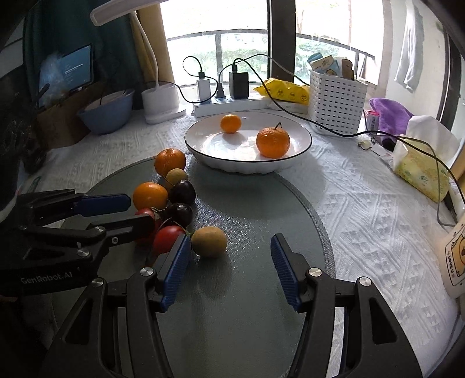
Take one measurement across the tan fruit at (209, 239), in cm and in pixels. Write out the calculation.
Physical size ≈ 2.4 cm
Endpoints: (209, 226), (209, 257)
Apparent size = 257 - 226 = 31 px
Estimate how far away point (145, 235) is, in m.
0.127
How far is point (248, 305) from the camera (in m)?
0.108
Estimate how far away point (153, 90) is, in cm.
38.2
